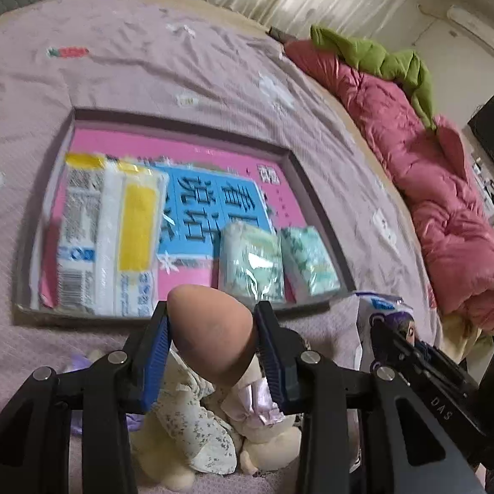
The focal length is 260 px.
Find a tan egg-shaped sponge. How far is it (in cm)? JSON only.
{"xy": [213, 336], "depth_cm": 9.5}
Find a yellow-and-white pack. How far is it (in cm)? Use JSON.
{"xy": [110, 237], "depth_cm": 15.8}
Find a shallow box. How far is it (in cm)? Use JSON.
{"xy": [176, 123], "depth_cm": 28.3}
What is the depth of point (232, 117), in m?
0.365
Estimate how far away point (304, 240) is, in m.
0.248
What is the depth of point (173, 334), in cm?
10.3
